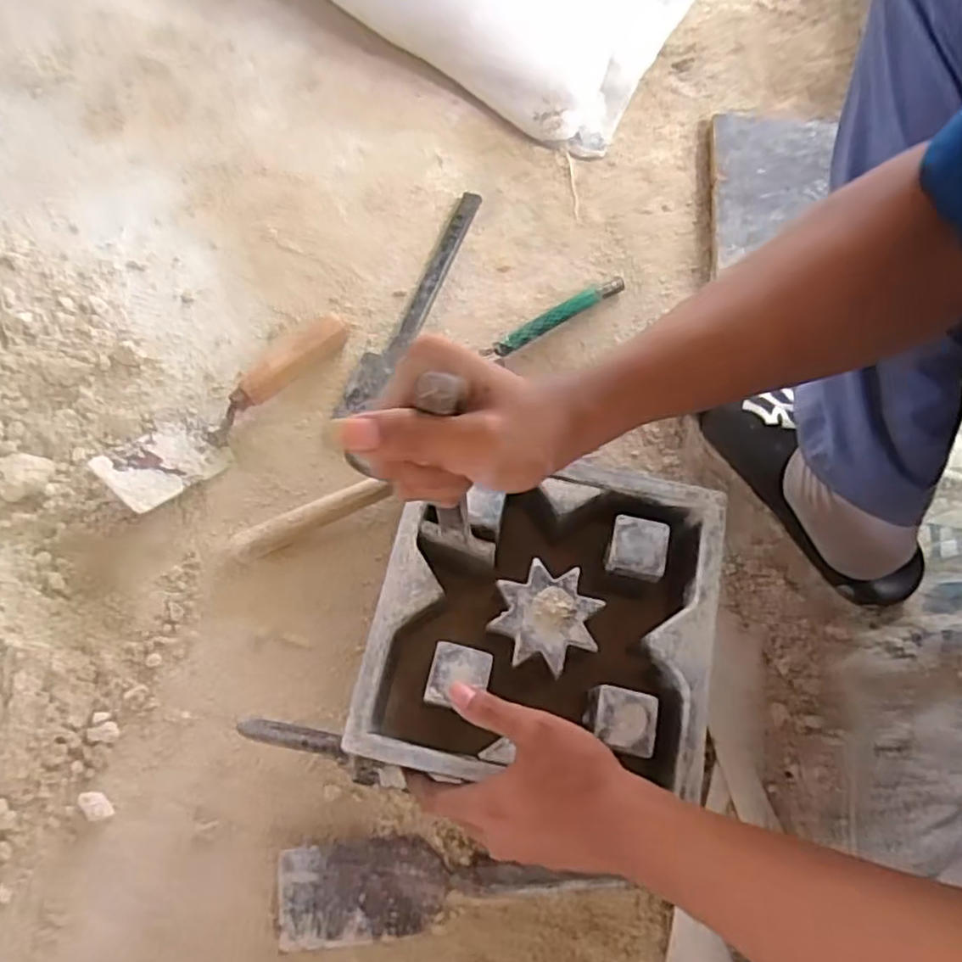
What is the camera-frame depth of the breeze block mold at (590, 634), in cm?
49.0
